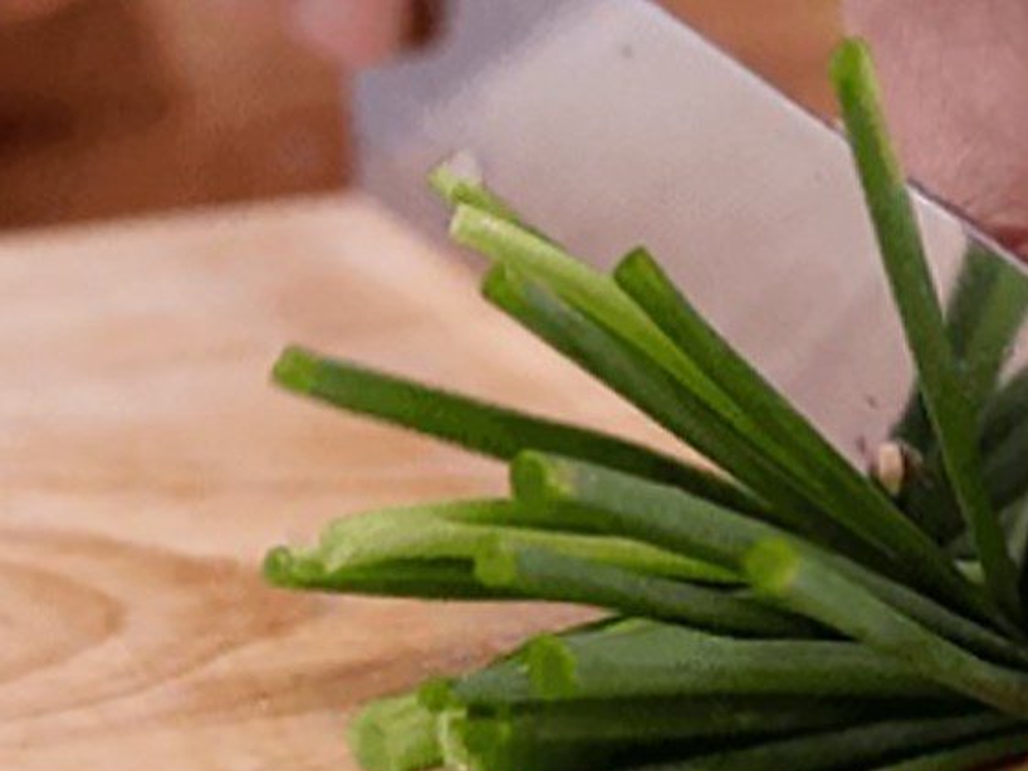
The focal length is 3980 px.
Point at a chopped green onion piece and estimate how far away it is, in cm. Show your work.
Pixel: (920, 314)
Edges: (843, 44), (1008, 612)
Span in the image = √((1008 - 843)² + (612 - 44)²) = 591 px
Physical span ≈ 5.0 cm
Depth = focal length · physical span / span in the image = 3980 · 5.0 / 591 = 33.7 cm
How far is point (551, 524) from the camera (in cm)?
34.1
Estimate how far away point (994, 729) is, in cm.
34.9
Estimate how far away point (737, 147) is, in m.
0.382
